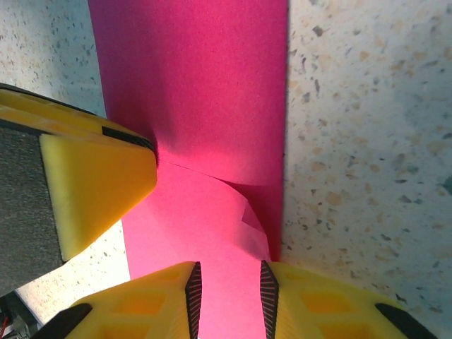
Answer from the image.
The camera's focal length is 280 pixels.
Hey, is the hand aimed at the pink sheet located at [193, 68] to within about 3cm?
nope
Can you tell how far the pink sheet located at [193, 68] is from the camera? [cm]
9.7cm
